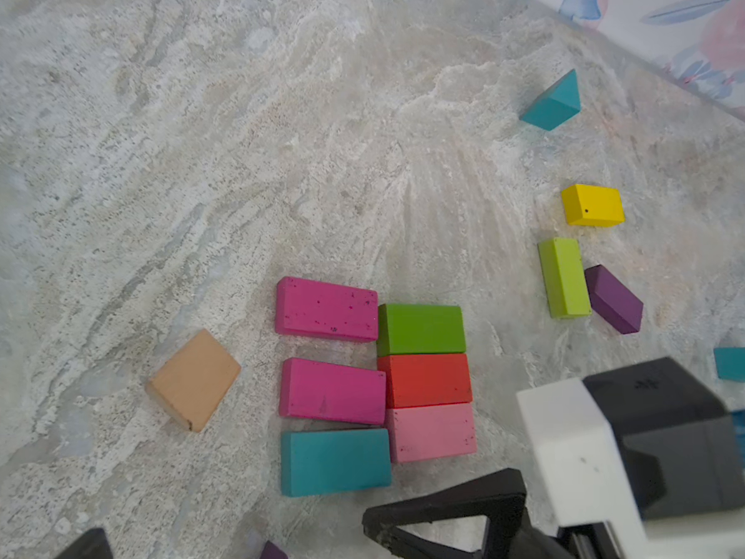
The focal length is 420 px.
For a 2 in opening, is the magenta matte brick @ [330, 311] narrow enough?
yes
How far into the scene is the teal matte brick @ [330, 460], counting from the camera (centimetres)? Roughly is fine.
22 cm
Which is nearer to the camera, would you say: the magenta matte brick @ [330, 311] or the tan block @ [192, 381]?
the tan block
